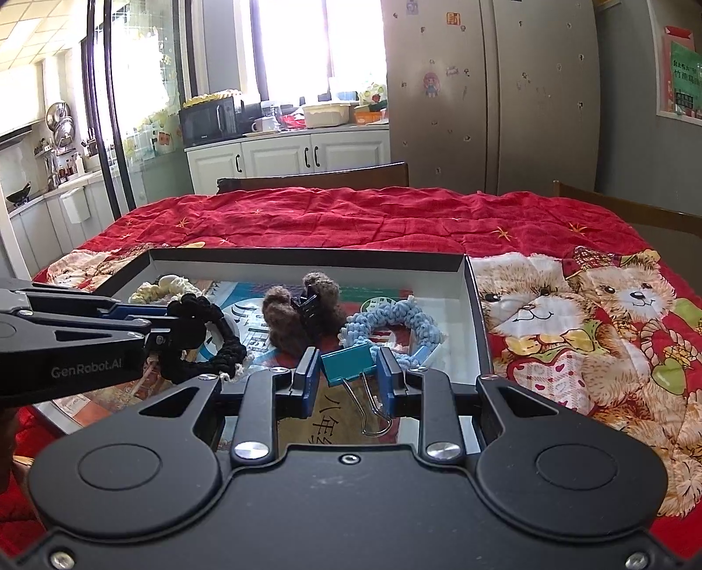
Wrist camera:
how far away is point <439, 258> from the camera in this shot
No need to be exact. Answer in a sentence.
Measured from the camera, point <439, 258> is 248 mm away.
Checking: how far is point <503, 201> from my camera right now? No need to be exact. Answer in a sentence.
The distance between the lens and point <503, 201> is 442 mm.
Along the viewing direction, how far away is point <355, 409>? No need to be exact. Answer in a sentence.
The estimated depth of point <355, 409> from the camera is 167 mm.
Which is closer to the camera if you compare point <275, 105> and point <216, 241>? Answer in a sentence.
Comparing point <275, 105> and point <216, 241>, the smaller distance from the camera belongs to point <216, 241>.
